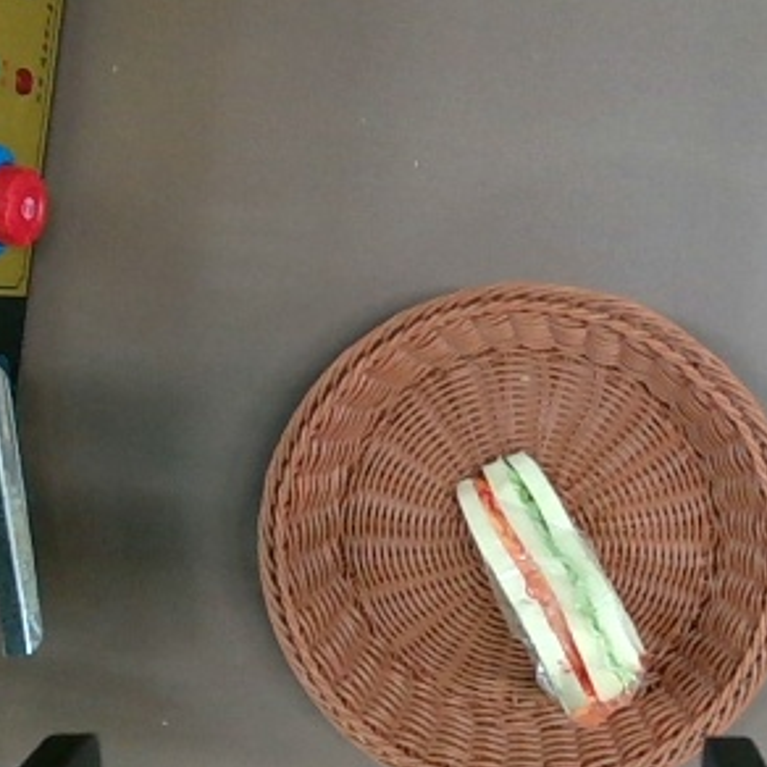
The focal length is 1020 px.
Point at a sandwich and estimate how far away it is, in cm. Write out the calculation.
Pixel: (563, 608)
Opposite edges: (504, 614), (600, 564)
Size in the image = √((600 − 504)² + (614 − 564)²) = 108 px
True size ≈ 5.5 cm
Distance = focal length × true size ÷ size in the image = 1020 × 5.5 ÷ 108 = 51.9 cm
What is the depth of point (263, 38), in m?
0.57
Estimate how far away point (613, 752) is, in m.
0.57
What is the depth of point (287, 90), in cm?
57.5
